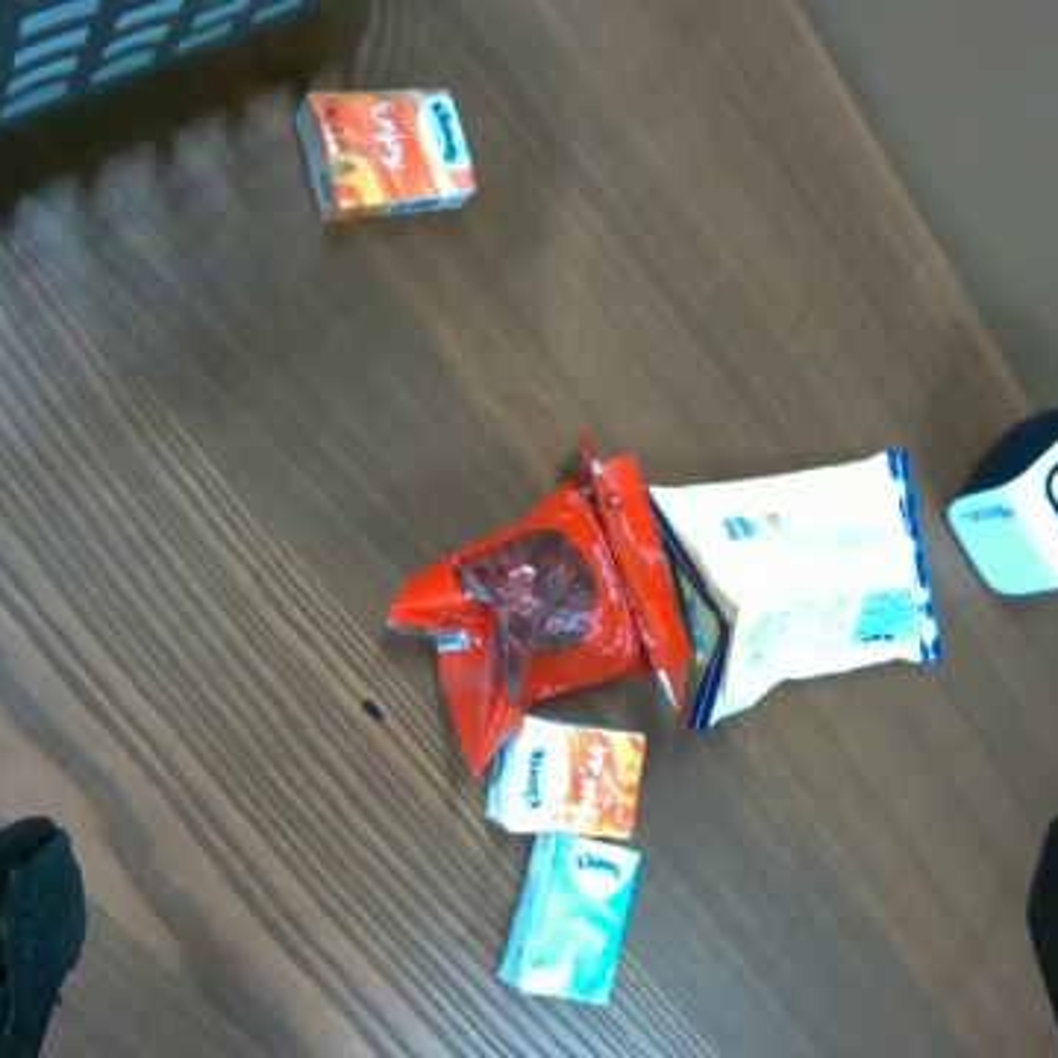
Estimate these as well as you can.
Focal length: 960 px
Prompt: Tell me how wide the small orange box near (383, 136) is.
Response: 7.5 cm

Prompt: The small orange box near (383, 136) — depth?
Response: 43.5 cm

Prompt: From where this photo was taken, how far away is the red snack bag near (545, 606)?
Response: 43.4 cm

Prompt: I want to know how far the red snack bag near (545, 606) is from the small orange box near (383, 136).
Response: 22.7 cm

